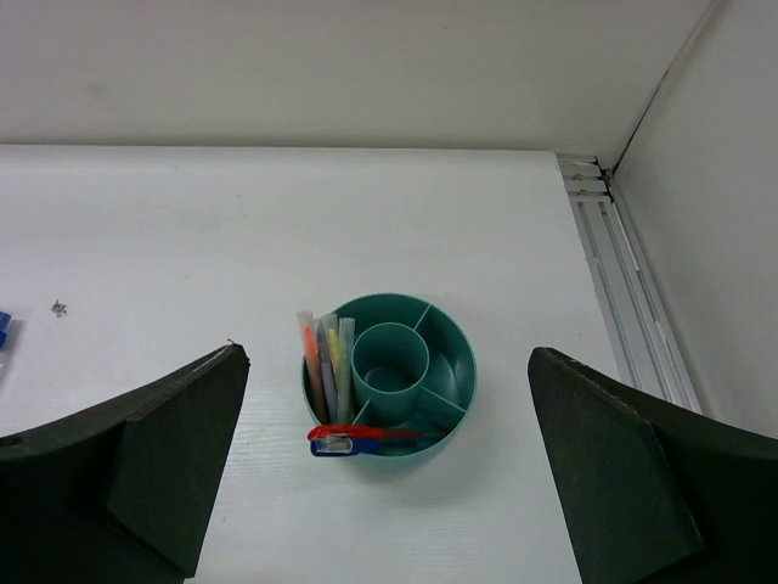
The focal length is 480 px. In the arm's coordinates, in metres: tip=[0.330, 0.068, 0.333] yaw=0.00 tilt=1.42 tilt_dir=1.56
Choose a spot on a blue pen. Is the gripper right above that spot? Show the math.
Blue pen: pixel (331, 389)
Spot straight below the gripper: (375, 509)
Offset right in the image ≈ -0.040 m
Offset up in the image ≈ 0.086 m
Image right, in the arm's axes = (cos(yaw), sin(yaw)) = (cos(0.00), sin(0.00)) = (1.000, 0.000)
Image up, in the arm's axes = (-sin(yaw), cos(yaw)) = (0.000, 1.000)
Move = offset right * image right + offset up * image up = -0.040 * (1.000, 0.000) + 0.086 * (0.000, 1.000) = (-0.040, 0.086) m
New position = tip + move = (0.330, 0.068) + (-0.040, 0.086) = (0.290, 0.154) m
Length of the move = sqrt((-0.040)^2 + 0.086^2) = 0.095 m
Lined up (within 0.02 m)? 0.095 >= 0.02, so no
